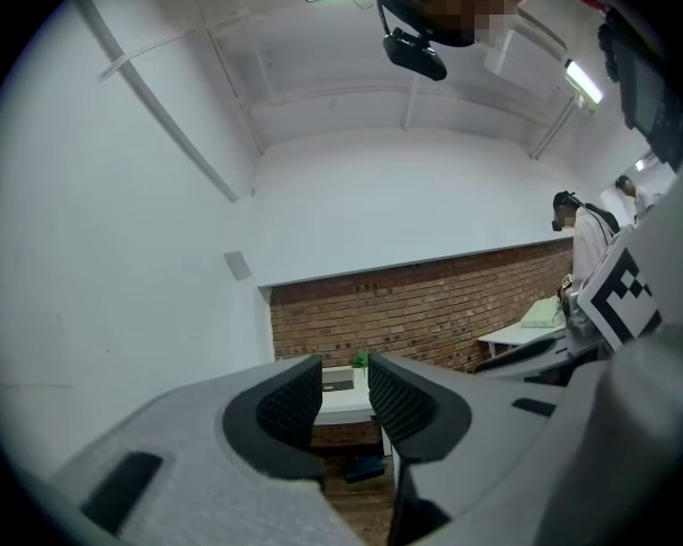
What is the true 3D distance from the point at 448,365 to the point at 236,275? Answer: about 69.7 inches
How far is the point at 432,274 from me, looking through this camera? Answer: about 51.1 inches
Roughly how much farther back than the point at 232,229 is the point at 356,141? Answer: about 17.5 inches
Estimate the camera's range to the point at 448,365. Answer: about 42.8 inches
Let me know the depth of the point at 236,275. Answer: about 46.7 inches
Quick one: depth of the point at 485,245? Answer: about 46.4 inches
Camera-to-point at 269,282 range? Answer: about 48.8 inches
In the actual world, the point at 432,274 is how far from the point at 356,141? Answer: about 64.0 inches
